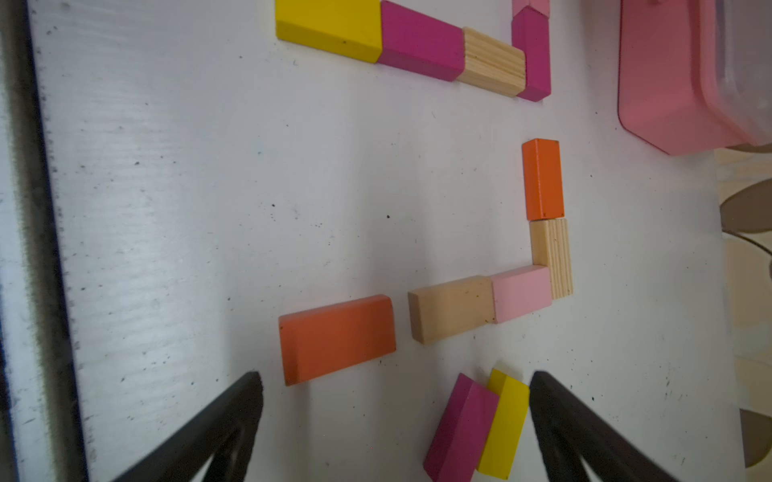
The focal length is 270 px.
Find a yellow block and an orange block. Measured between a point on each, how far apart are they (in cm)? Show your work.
Yellow block: at (333, 25), depth ≈ 15.3 cm
Orange block: at (333, 337), depth ≈ 14.1 cm
Gap in the image plane ≈ 16.1 cm
Depth gap = 15.3 − 14.1 = 1.2 cm
Distance = √(gap in the image plane² + depth gap²) = √(16.1² + 1.2²) = 16.1 cm
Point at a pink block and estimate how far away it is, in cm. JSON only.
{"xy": [422, 42], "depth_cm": 17.9}
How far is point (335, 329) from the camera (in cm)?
14.1
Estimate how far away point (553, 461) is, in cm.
8.6
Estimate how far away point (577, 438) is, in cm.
7.4
